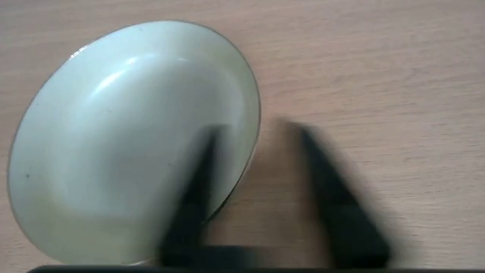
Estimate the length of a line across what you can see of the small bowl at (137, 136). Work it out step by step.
Physical size ≈ 14.3 cm
Opposite edges: (17, 222), (245, 60)
Apparent size = √((245 − 17)² + (222 − 60)²) = 280 px
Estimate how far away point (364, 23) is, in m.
0.165
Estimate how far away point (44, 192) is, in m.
0.135
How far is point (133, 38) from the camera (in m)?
0.156
